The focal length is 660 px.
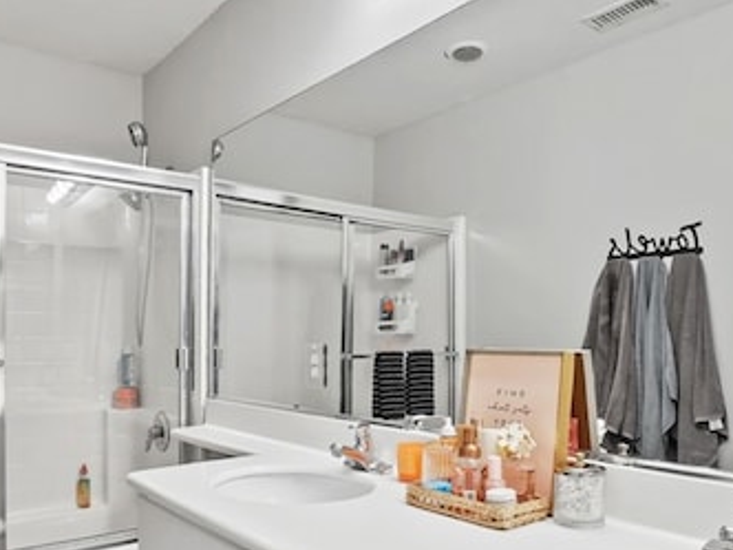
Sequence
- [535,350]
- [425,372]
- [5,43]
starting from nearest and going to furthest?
1. [535,350]
2. [425,372]
3. [5,43]

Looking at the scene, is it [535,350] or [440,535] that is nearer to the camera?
[440,535]

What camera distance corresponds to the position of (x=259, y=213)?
2459mm

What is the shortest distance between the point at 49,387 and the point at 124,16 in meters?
1.58

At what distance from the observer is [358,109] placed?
1964mm

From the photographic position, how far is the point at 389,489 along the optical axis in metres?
1.44

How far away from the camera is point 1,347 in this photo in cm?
229

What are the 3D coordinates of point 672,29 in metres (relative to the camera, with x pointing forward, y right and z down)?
(1.18, 0.53, -0.42)

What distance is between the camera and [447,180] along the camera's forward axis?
1.61 meters

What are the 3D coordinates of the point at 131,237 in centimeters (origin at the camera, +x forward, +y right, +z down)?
(291, -101, -15)

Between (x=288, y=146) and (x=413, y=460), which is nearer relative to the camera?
(x=413, y=460)

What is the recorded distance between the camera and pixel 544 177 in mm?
1373

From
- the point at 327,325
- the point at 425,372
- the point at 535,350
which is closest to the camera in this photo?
the point at 535,350

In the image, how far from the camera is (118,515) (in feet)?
9.03

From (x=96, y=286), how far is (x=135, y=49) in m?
1.10

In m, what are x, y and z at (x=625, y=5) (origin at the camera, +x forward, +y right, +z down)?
(1.27, 0.48, -0.49)

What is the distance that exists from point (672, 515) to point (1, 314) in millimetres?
2181

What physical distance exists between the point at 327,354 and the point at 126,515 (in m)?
1.34

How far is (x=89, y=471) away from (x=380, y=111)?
6.91ft

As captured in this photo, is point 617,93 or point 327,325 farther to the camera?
point 327,325

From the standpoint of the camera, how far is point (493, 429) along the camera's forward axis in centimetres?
130

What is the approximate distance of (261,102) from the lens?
2.46 m

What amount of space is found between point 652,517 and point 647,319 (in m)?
0.35
